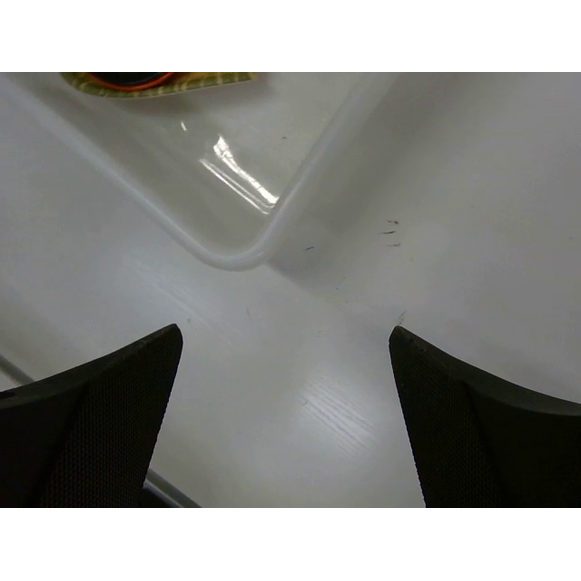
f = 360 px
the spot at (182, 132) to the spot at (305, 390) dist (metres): 0.303
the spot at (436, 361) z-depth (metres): 0.101
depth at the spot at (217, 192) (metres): 0.370
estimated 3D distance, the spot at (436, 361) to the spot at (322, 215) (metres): 0.275
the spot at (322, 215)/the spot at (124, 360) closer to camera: spot at (124, 360)
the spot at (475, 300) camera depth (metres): 0.345
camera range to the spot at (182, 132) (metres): 0.366
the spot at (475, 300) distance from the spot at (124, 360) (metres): 0.330
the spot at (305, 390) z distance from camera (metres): 0.390
